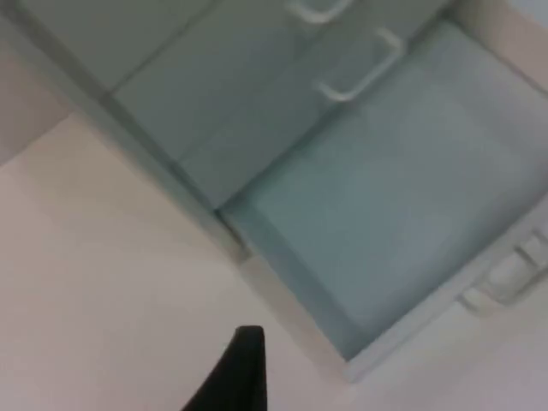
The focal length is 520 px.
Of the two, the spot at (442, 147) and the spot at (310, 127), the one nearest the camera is the spot at (310, 127).
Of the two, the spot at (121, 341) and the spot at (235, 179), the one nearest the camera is the spot at (235, 179).
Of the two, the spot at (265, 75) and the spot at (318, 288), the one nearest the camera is the spot at (265, 75).
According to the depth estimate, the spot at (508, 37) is 488 millimetres from the camera.
